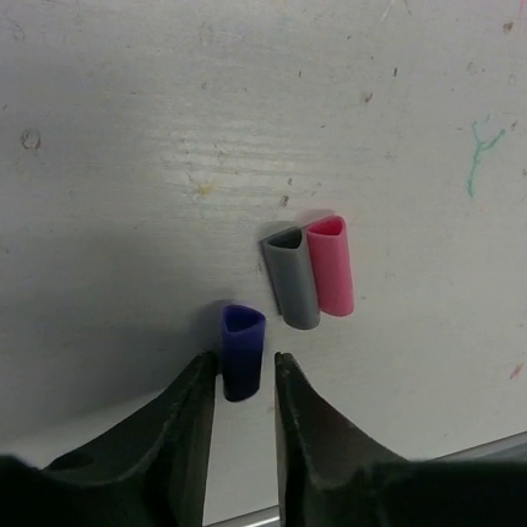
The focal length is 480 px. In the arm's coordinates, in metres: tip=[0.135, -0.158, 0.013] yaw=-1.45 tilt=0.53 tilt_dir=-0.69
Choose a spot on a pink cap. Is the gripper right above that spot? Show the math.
Pink cap: at (327, 243)
Where the gripper would land: (250, 363)
Error right in the image ≈ 0.023 m
Error up in the image ≈ 0.038 m
Image right, in the arm's axes = (cos(yaw), sin(yaw)) = (cos(-1.45), sin(-1.45)) = (0.121, -0.993)
Image up, in the arm's axes = (-sin(yaw), cos(yaw)) = (0.993, 0.121)
Move = error right * image right + error up * image up = 0.023 * (0.121, -0.993) + 0.038 * (0.993, 0.121) = (0.041, -0.018) m
New position = tip + move = (0.135, -0.158) + (0.041, -0.018) = (0.176, -0.176) m
Distance to move = sqrt(0.041^2 + (-0.018)^2) = 0.045 m
Lined up (within 0.02 m)? 0.045 >= 0.02, so no
